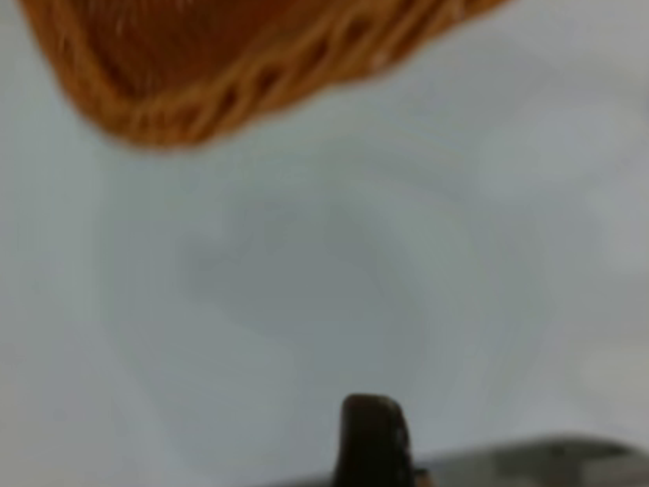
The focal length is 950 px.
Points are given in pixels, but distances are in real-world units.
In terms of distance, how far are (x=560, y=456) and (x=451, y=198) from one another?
0.098 m

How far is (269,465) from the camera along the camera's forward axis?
399 mm

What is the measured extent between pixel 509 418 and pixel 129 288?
0.530 feet

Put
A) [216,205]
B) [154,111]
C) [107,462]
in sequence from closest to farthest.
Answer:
[154,111] → [216,205] → [107,462]

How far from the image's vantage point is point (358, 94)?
0.322 metres

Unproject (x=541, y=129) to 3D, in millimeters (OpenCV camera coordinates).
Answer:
(67, -36, 301)

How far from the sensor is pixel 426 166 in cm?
32.1

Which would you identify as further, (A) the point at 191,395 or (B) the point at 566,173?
(A) the point at 191,395

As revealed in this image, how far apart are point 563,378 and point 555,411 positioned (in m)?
0.014

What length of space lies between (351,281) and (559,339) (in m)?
0.074

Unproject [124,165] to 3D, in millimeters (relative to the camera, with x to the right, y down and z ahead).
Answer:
(-80, -31, 375)

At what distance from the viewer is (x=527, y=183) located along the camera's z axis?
309 millimetres

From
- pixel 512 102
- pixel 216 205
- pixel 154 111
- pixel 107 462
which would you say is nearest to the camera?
pixel 154 111

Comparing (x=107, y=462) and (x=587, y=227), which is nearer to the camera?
(x=587, y=227)

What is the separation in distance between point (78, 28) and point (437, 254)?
5.56 inches

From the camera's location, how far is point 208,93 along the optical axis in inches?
9.18

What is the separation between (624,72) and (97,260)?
22.3 cm

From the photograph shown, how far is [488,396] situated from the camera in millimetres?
343

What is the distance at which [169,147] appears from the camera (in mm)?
249

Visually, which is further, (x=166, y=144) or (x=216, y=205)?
(x=216, y=205)

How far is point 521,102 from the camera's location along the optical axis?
300mm

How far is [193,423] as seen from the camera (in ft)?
1.342

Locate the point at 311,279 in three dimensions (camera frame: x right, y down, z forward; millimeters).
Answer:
(-5, 13, 356)
